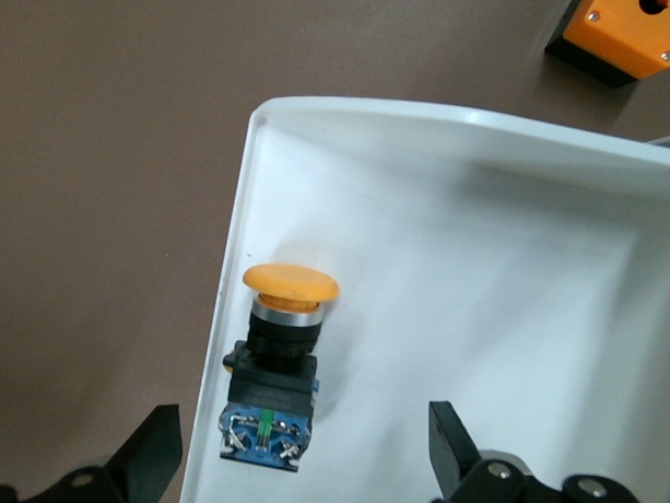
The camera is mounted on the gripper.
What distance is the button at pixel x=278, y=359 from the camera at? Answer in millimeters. It's about 163 millimeters away.
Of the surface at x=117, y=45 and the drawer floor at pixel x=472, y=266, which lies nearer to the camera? The drawer floor at pixel x=472, y=266 sits closer.
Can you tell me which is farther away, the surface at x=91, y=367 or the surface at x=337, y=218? The surface at x=91, y=367 is farther.
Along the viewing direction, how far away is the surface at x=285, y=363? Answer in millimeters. 164 millimeters.
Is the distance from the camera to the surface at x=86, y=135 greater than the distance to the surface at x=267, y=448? yes
